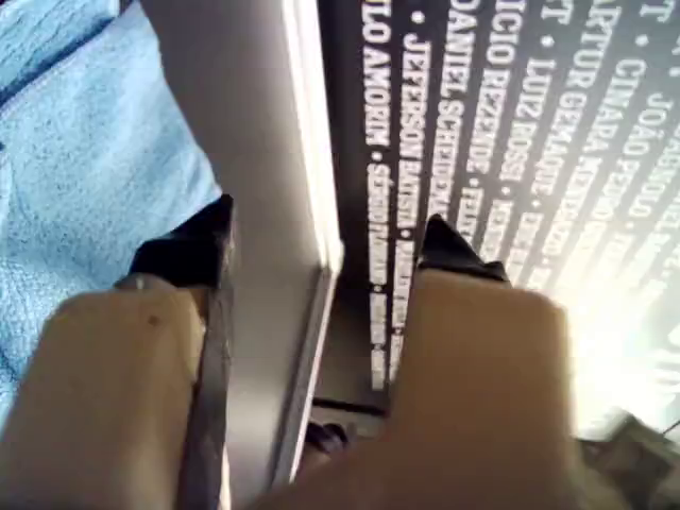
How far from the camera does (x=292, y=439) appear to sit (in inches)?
29.17

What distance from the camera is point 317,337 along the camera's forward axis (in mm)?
809

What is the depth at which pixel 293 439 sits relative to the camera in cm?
74.1

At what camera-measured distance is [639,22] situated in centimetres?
52.1

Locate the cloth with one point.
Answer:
(85,159)

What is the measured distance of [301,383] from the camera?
0.781 meters
